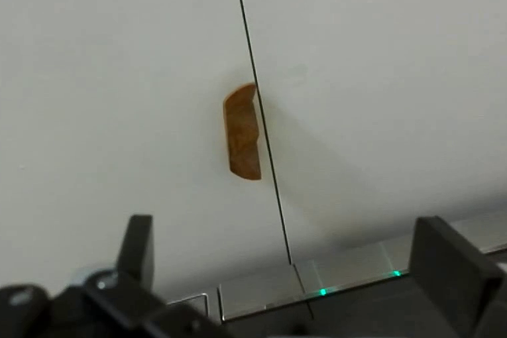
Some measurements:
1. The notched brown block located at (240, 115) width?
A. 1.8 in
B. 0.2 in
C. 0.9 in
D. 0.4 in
C.
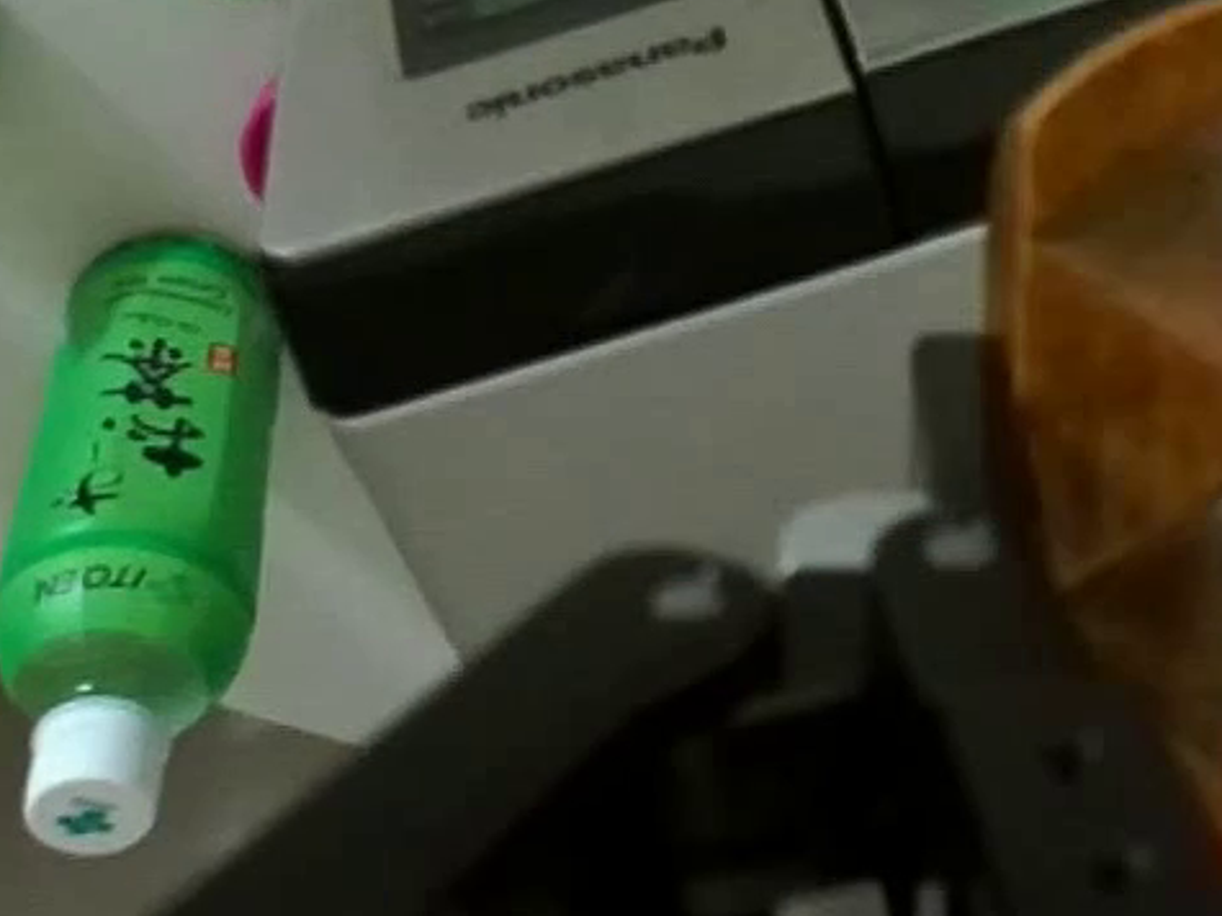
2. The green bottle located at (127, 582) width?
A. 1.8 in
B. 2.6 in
B.
